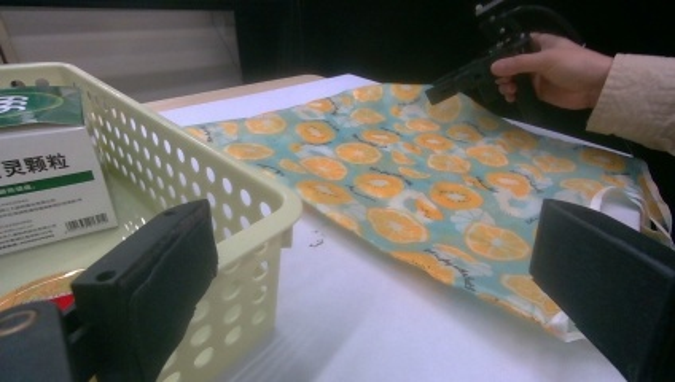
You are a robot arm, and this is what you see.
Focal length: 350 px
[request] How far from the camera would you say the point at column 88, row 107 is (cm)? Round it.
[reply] About 28 cm from the camera.
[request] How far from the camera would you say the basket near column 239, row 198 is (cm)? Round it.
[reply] Roughly 17 cm from the viewpoint.
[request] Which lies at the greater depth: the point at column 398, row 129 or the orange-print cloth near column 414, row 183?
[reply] The point at column 398, row 129 is farther.
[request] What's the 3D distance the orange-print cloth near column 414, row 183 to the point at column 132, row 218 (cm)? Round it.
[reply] Roughly 24 cm.
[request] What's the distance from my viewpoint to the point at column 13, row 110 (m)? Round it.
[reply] It's about 0.20 m away.
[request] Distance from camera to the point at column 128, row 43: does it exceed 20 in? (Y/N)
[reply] Y.
